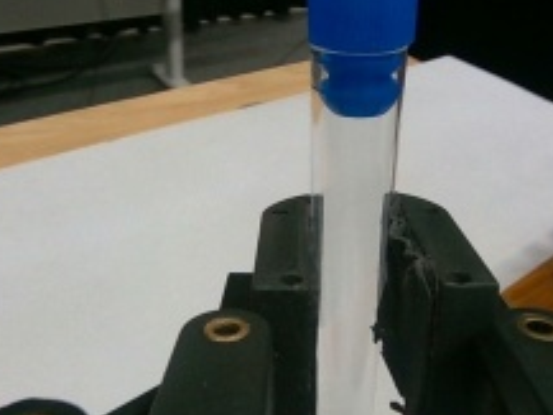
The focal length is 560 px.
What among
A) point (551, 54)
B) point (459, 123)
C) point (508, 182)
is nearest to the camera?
point (508, 182)

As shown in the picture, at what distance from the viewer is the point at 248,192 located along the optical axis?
0.383m

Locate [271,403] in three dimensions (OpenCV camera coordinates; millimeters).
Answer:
(-1, 22, 62)

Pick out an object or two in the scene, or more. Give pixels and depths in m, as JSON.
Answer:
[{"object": "blue-capped tube", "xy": [358, 212], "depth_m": 0.077}]

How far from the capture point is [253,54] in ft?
7.357

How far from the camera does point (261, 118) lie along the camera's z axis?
47.2 cm

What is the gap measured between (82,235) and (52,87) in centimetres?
171.6

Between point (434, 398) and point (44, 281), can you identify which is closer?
point (434, 398)

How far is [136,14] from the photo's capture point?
1.812 meters

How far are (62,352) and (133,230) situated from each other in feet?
0.313

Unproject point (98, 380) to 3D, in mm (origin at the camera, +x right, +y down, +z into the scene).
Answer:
(-81, 79, 252)

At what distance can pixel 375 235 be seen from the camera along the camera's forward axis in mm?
79

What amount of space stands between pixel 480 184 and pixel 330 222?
36.6 centimetres

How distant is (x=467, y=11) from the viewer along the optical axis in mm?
1187

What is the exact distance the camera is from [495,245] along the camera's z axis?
0.354m

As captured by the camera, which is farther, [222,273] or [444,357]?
[222,273]

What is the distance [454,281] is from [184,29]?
2.456 m

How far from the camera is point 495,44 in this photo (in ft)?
3.754
